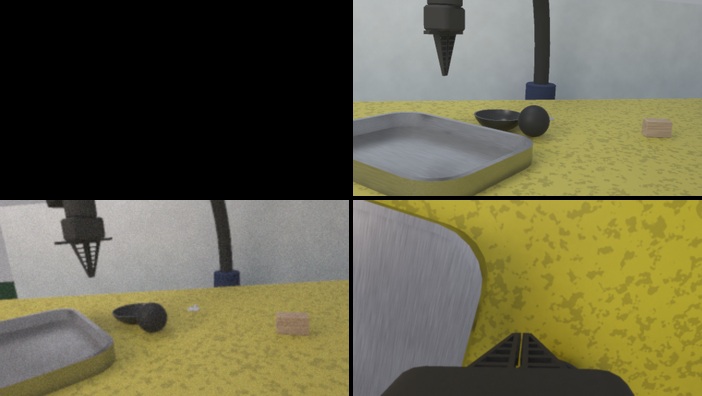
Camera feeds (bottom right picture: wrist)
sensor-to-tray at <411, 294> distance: 0.25 meters
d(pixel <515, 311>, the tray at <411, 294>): 0.11 meters
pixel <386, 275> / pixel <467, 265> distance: 0.08 meters
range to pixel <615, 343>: 0.26 meters
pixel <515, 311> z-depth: 0.25 meters
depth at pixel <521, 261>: 0.24 meters
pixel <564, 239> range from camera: 0.23 meters
